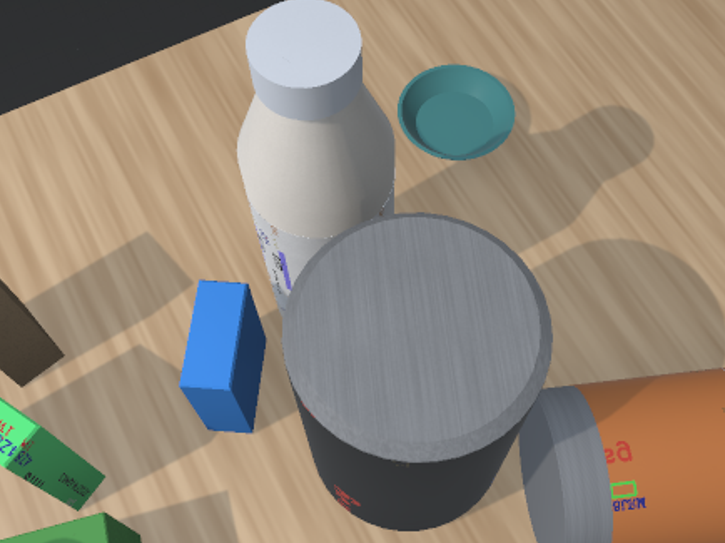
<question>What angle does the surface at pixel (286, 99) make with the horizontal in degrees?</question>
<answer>90</answer>
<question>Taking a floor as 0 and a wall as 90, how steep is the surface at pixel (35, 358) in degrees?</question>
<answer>90</answer>
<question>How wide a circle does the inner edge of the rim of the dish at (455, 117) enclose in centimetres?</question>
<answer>5</answer>
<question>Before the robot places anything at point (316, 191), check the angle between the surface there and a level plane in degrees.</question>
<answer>69</answer>
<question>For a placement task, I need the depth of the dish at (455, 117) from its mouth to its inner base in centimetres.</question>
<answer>1</answer>
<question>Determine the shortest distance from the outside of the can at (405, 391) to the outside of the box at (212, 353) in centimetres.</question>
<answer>2</answer>
